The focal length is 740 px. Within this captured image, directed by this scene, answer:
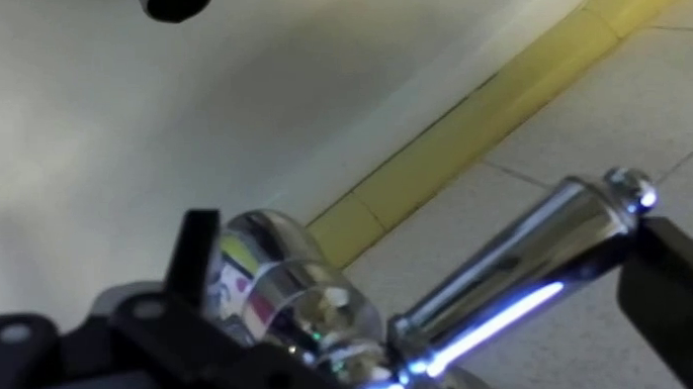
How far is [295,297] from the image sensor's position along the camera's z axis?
172 millimetres

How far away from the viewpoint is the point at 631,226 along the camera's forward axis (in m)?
0.159

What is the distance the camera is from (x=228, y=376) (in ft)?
0.301

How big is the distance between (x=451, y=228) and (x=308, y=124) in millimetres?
153

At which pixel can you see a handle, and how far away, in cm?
(514, 281), 15.6 cm

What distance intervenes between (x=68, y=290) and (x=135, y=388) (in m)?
0.389

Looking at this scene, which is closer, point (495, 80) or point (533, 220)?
point (533, 220)

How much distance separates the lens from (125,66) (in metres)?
0.452

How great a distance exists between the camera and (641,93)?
0.348m

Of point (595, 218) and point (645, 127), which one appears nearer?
point (595, 218)

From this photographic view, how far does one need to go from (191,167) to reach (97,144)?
0.062m

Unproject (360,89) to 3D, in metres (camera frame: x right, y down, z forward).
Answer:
(0.008, -0.062, 0.435)

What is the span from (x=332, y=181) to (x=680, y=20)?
188mm

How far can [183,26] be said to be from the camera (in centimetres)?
45.9

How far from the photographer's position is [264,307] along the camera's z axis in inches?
6.94

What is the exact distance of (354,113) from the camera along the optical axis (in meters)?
0.428

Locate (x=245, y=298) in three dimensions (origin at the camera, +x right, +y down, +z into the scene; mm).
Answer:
(-25, 26, 183)

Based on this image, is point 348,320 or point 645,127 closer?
point 348,320
